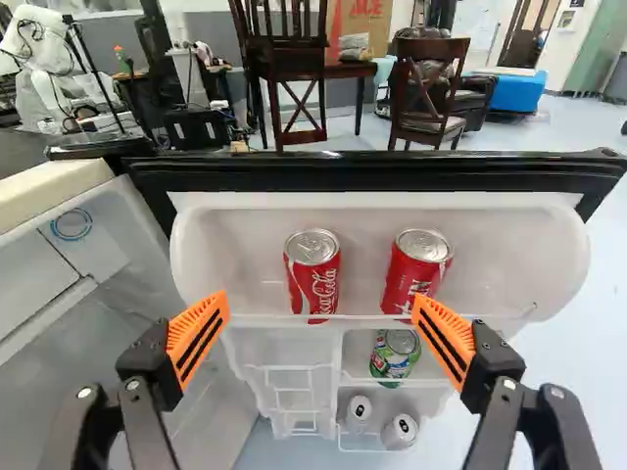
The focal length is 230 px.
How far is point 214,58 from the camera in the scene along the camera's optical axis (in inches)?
94.52

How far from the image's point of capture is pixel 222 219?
0.250 metres

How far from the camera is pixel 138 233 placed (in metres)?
0.276

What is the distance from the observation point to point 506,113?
311.1 cm

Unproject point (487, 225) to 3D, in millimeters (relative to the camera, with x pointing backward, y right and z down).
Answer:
(-252, 177, -20)

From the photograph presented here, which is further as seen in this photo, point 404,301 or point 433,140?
point 433,140

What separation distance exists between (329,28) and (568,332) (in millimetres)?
2434

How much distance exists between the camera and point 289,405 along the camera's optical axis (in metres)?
0.479

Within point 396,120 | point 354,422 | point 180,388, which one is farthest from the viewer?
point 396,120

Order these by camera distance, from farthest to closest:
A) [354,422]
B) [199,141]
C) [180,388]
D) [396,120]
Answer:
1. [396,120]
2. [199,141]
3. [354,422]
4. [180,388]

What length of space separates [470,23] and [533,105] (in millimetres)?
4227

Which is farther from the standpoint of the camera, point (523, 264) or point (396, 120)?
point (396, 120)

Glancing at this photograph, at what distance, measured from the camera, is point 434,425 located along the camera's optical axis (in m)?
0.692

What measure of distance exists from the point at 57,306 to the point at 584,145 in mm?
4062

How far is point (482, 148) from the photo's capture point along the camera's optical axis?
2.447 meters

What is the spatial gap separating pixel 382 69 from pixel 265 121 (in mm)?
1353

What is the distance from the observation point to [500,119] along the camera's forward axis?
3.262 m

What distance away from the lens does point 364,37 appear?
173.9 centimetres

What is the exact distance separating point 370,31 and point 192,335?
259.7 centimetres

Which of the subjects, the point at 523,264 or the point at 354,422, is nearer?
the point at 523,264

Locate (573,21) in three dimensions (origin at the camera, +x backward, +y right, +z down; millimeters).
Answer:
(-4099, 4756, -4247)

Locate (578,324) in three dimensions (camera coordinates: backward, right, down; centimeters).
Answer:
(-94.8, 106.5, 33.8)

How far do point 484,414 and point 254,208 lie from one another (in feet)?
0.711
